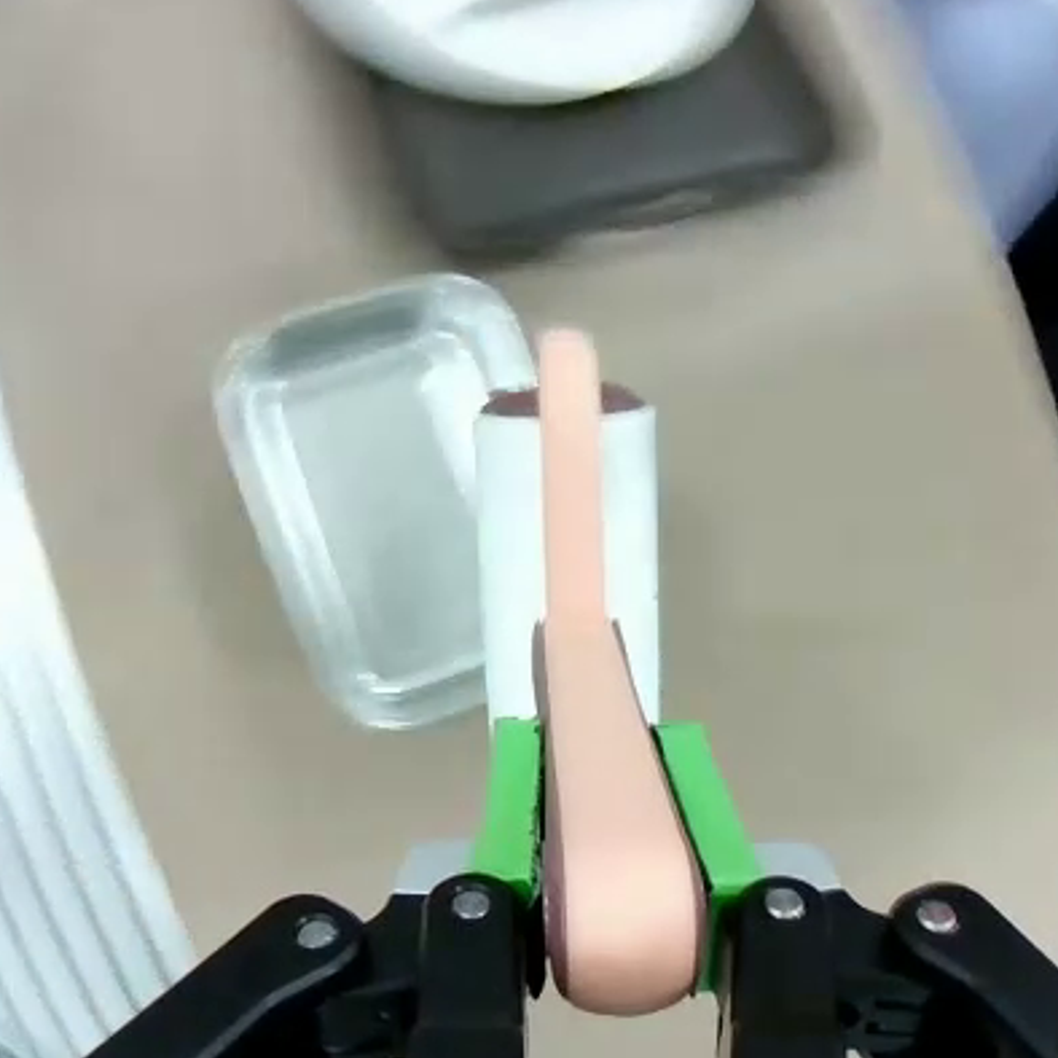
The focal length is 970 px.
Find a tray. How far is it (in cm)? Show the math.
Location: (347, 406)
Edges: (345, 301), (478, 701)
Apparent span = sqrt((478 - 345)^2 + (701 - 301)^2) = 422 px
Physical span ≈ 18.9 cm
Depth = focal length * physical span / apparent span = 970 * 18.9 / 422 = 43.4 cm
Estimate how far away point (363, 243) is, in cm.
46.8
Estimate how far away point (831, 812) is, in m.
0.523
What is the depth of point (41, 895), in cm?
51.2
